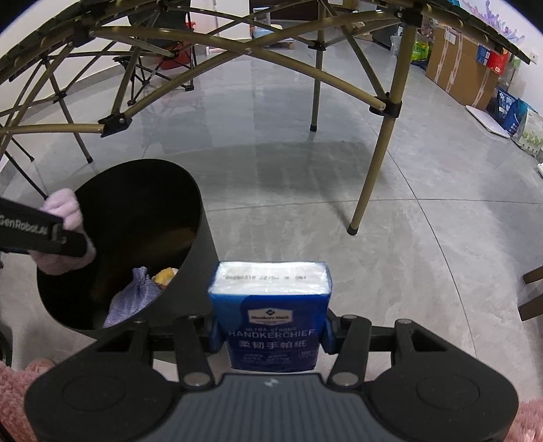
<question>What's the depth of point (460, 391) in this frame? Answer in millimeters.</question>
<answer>~41 millimeters</answer>
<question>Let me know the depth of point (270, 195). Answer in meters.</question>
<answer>~0.613 meters</answer>
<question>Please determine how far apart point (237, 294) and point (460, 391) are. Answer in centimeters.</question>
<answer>~7.9 centimeters</answer>
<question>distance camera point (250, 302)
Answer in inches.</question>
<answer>~3.6 inches</answer>
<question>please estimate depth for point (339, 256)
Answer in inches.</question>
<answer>~20.6 inches</answer>
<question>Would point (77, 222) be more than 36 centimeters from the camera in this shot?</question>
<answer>no</answer>
